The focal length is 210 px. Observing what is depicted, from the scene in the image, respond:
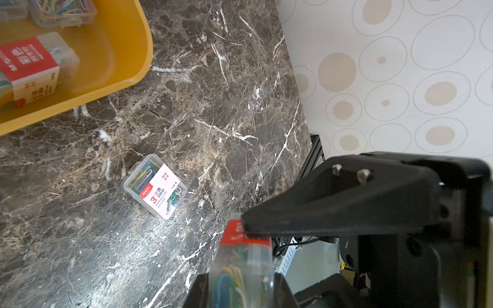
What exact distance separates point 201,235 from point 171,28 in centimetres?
29.5

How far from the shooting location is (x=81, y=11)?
0.205m

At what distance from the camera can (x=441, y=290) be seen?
3.56 inches

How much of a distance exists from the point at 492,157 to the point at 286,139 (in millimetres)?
536

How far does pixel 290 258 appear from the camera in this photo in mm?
559

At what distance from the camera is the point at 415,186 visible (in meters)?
0.087

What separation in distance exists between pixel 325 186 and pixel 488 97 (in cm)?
66.2

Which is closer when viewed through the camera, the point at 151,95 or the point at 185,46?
the point at 151,95

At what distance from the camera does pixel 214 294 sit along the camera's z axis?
74 mm

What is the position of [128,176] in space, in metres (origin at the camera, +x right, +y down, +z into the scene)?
(-0.141, 0.026, 0.250)

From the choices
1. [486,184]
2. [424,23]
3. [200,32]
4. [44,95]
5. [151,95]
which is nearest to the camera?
[486,184]

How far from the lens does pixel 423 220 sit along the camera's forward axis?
0.087m

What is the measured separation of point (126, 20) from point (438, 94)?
0.697m

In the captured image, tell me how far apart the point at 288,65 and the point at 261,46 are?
131mm

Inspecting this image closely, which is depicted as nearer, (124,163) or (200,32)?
(124,163)

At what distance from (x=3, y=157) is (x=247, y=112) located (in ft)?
1.164

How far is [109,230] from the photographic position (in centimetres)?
23.2

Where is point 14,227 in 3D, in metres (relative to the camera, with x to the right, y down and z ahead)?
(-0.200, 0.059, 0.174)

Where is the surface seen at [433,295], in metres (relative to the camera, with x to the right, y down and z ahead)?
(0.080, 0.058, 0.094)

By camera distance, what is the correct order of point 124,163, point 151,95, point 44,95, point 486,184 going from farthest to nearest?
point 151,95 → point 124,163 → point 44,95 → point 486,184

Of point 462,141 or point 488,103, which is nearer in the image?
point 488,103

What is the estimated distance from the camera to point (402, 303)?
111 millimetres

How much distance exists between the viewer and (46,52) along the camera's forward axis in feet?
0.522
